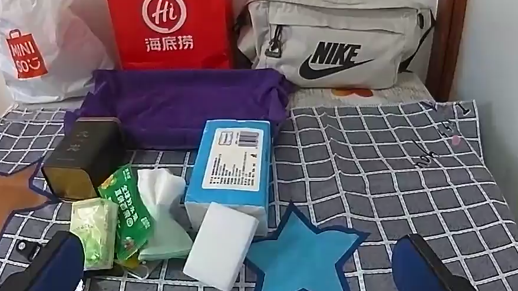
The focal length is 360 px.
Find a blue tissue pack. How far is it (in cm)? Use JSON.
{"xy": [231, 166], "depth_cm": 42.6}
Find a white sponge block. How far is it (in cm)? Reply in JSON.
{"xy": [221, 245], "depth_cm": 34.1}
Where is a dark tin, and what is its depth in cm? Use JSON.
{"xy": [84, 157], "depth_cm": 44.4}
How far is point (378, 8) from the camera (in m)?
0.626
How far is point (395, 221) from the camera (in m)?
0.407
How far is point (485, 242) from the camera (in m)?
0.353
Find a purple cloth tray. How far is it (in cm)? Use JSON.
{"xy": [190, 101], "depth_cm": 65.8}
